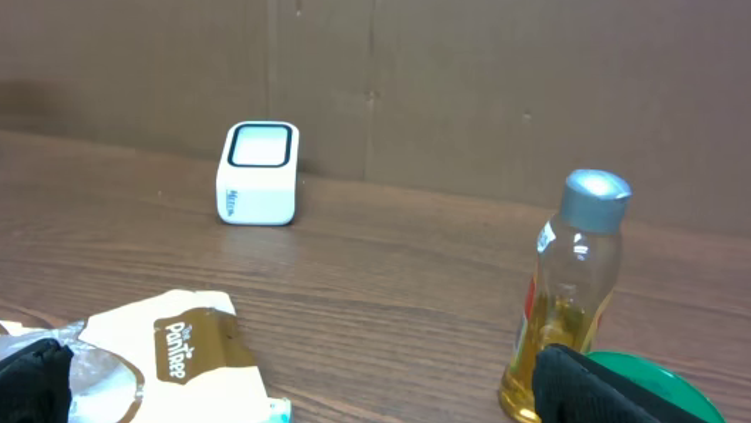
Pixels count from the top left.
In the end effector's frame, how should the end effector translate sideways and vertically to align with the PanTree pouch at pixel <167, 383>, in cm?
9.3 cm to the left, then 15.7 cm down
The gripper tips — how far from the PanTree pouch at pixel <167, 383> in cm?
23.1 cm
